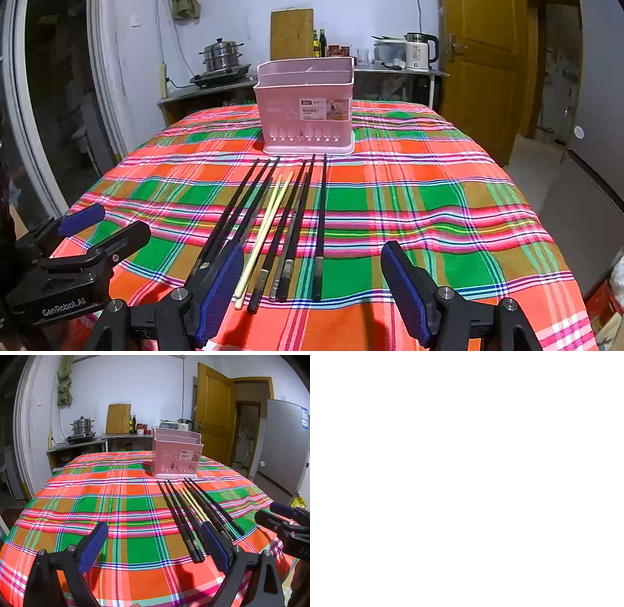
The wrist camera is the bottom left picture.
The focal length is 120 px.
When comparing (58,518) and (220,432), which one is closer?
(58,518)

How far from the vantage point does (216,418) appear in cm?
148.9

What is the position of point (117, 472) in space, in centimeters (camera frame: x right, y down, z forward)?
(-11.6, -2.7, 35.9)

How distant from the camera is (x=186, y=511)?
0.227 metres

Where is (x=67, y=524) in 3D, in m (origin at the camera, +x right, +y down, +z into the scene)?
(-0.154, 0.073, 0.163)

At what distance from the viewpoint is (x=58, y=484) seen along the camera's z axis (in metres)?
0.277

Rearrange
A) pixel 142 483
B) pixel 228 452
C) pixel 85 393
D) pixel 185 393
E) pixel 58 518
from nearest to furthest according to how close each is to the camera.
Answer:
1. pixel 58 518
2. pixel 142 483
3. pixel 85 393
4. pixel 185 393
5. pixel 228 452

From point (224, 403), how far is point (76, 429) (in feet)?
6.928

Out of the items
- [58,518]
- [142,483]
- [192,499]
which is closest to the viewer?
[58,518]

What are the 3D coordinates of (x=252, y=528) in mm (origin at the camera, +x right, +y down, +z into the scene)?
(191, 89, 167)

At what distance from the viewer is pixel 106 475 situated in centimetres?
33.9

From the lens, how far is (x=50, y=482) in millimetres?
283

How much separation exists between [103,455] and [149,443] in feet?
3.898

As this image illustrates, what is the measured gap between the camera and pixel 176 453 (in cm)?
33.4

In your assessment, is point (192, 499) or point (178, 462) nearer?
point (192, 499)

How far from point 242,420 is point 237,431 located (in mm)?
486

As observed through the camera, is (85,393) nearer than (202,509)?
No

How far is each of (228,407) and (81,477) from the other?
7.101 ft

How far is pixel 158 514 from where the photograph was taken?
0.217 metres

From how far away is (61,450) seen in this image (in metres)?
1.143

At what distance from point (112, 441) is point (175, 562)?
1.585 m

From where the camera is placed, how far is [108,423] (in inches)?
57.20

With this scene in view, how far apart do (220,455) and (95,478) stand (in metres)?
2.022
